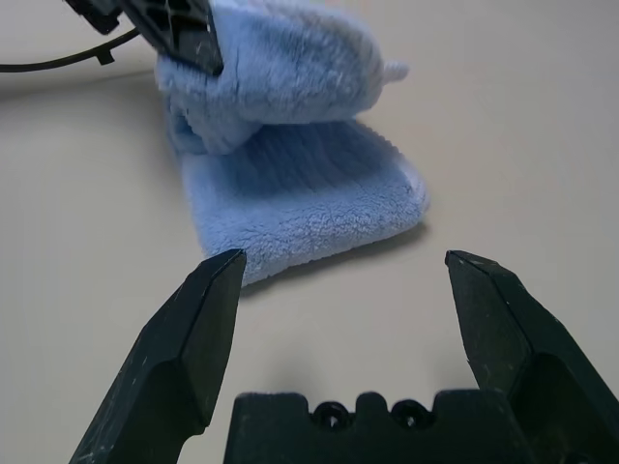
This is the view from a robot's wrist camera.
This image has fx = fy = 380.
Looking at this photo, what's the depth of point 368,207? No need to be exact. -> 221mm.
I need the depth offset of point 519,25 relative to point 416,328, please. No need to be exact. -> 291mm.
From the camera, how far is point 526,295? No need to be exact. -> 89mm.
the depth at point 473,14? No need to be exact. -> 487mm.
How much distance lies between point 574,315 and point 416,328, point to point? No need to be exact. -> 94mm.
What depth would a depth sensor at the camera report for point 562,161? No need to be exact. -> 298mm.
